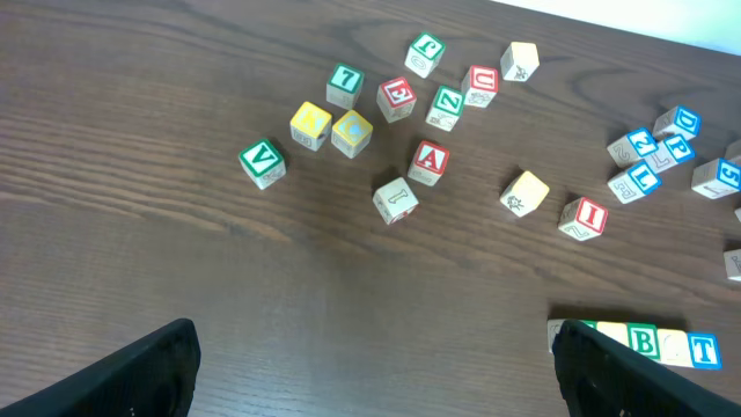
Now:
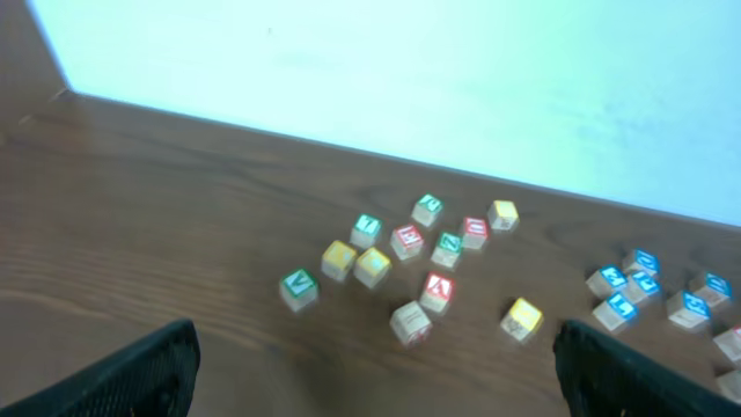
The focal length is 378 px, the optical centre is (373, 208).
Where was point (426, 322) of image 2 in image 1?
[414, 202]
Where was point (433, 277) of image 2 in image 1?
[425, 147]
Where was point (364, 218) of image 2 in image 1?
[341, 71]
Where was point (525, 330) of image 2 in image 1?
[527, 208]
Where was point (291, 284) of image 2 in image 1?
[252, 160]
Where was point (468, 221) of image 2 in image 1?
[475, 73]
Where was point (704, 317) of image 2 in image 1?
[735, 190]
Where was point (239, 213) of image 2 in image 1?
[182, 64]
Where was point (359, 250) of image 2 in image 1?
[335, 114]
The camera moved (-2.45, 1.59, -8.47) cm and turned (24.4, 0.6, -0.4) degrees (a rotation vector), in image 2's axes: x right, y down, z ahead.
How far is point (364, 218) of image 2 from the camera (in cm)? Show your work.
Same point in image 1: (341, 71)
Lens distortion: small
Without the rotation = (341, 71) rotated by (-24.4, -0.6, 0.4) degrees = (339, 237)
Shift in x = 339 − 364 = -25 px
Pixels from centre = 339 − 373 = -34 px
Depth = (focal length × move right − pixels from centre × move ahead) / shift = (378 × (-2.45) − (-34) × (-8.47)) / (-25) = (-926.1 − 287.98) / (-25) = -1214.08 / (-25) = 48.6 cm
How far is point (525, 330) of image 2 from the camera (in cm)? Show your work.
Same point in image 1: (527, 208)
Lens distortion: small
Without the rotation = (527, 208) rotated by (-24.4, -0.6, 0.4) degrees = (537, 380)
Shift in y = 380 − 330 = 50 px
Pixels from centre = 380 − 208 = 172 px
Depth = (focal length × move down − pixels from centre × move ahead) / shift = (378 × 1.59 − 172 × (-8.47)) / 50 = (601.02 − (-1456.84)) / 50 = 2057.86 / 50 = 41.2 cm
